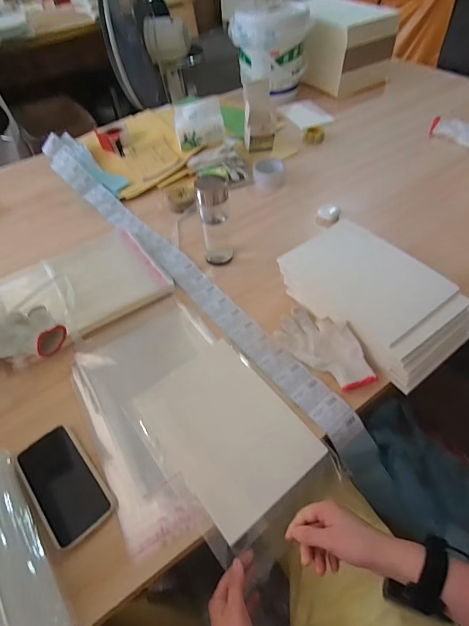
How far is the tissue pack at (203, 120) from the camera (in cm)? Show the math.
Endpoints: (174, 128), (223, 119)
Real span ≈ 14.9 cm
Span in pixels = √((223 − 174)² + (128 − 119)²) = 50 px
Focal length ≈ 350 px
Distance from the camera = focal length × real span ÷ span in pixels = 350 × 14.9 ÷ 50 = 104.3 cm
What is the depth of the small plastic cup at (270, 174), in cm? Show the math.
Endpoints: (252, 174), (285, 174)
Real span ≈ 8.9 cm
Span in pixels = 285 − 252 = 33 px
Distance from the camera = focal length × real span ÷ span in pixels = 350 × 8.9 ÷ 33 = 94.4 cm
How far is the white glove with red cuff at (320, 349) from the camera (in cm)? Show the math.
Endpoints: (285, 317), (377, 380)
Real span ≈ 19.2 cm
Span in pixels = √((377 − 285)² + (380 − 317)²) = 112 px
Distance from the camera = focal length × real span ÷ span in pixels = 350 × 19.2 ÷ 112 = 60.0 cm
